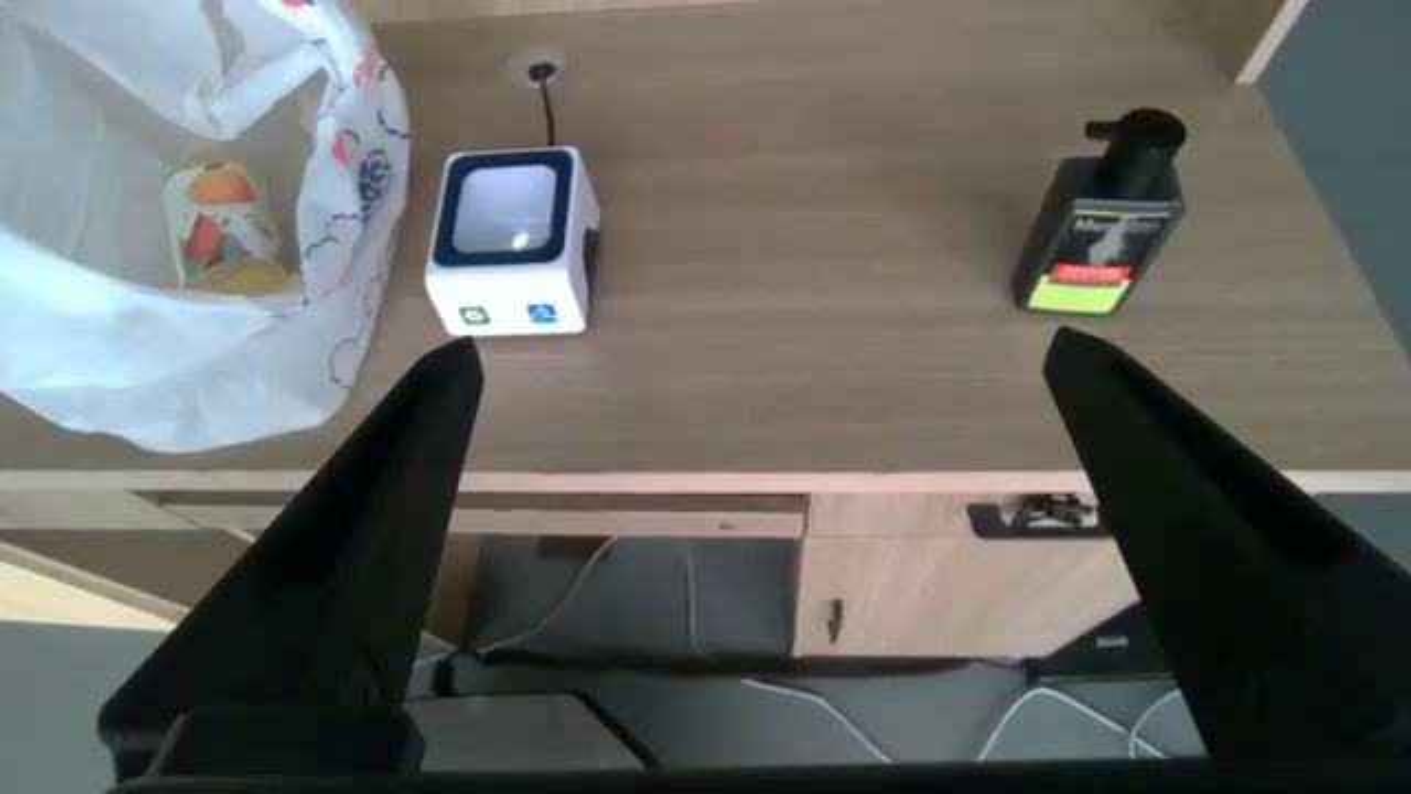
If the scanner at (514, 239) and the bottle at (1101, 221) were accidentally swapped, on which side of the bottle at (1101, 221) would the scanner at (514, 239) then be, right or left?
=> Right.
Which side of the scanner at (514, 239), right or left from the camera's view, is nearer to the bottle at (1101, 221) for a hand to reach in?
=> Right.
